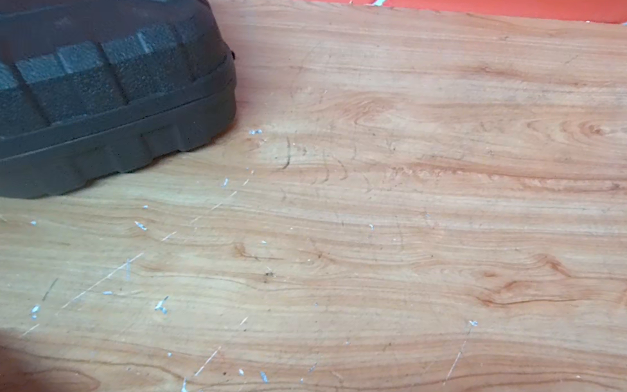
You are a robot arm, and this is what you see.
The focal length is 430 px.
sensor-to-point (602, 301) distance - 18.5 centimetres
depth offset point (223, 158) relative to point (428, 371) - 10.4 centimetres
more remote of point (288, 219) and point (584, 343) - Point (288, 219)
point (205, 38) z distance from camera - 24.9 centimetres
